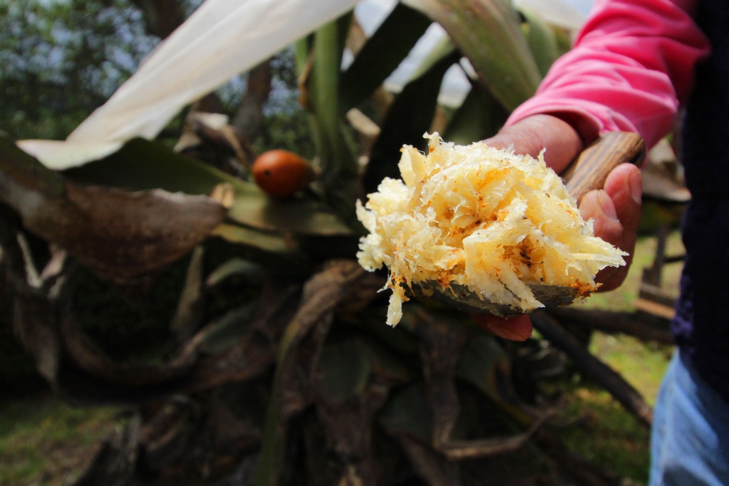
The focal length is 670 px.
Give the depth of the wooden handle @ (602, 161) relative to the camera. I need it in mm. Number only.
390
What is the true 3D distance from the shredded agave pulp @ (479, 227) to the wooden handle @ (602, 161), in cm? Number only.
10.0
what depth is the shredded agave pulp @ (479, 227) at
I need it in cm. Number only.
34.3
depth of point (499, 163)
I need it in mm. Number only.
350
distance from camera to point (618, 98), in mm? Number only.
429
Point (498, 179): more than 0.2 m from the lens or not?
Yes
